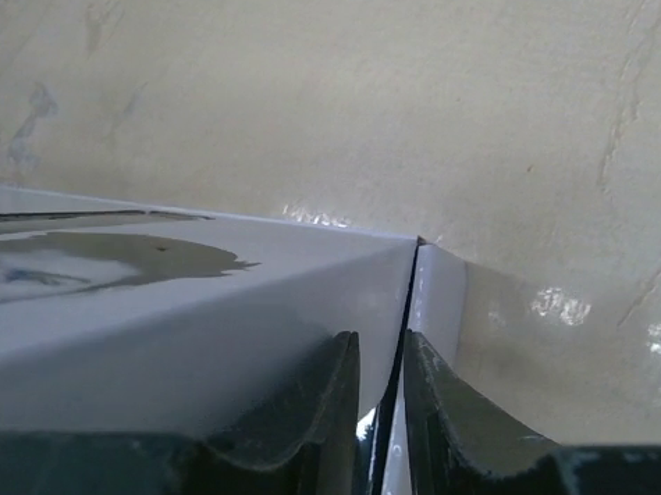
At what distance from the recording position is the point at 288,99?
30.4cm

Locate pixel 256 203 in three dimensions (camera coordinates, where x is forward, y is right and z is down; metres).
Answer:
(0.303, -0.039, -0.023)

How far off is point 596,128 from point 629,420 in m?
0.12

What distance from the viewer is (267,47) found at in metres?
0.32

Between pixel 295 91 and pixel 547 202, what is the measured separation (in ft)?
0.48

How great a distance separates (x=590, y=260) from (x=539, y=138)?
59 mm

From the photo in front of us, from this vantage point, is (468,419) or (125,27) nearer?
(468,419)

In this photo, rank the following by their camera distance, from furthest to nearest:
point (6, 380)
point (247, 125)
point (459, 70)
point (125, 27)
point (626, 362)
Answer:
1. point (125, 27)
2. point (247, 125)
3. point (459, 70)
4. point (626, 362)
5. point (6, 380)

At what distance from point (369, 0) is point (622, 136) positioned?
14.7 centimetres

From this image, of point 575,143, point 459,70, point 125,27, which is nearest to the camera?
point 575,143

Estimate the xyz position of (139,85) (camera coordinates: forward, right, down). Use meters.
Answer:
(0.356, -0.117, -0.100)

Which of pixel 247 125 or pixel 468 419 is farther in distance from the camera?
pixel 247 125

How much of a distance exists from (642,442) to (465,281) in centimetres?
9.7

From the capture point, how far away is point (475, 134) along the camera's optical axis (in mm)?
253

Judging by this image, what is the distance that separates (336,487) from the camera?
0.264ft

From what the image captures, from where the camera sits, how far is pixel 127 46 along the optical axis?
1.202 feet

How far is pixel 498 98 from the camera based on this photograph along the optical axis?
0.25 m

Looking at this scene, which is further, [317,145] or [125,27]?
[125,27]

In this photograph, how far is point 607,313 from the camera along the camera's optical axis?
0.21 metres

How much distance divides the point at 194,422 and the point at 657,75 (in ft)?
0.74

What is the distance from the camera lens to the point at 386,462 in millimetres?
187

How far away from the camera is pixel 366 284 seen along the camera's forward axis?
0.16m

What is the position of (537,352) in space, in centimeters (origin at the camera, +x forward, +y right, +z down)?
(22.6, 8.9, 4.5)
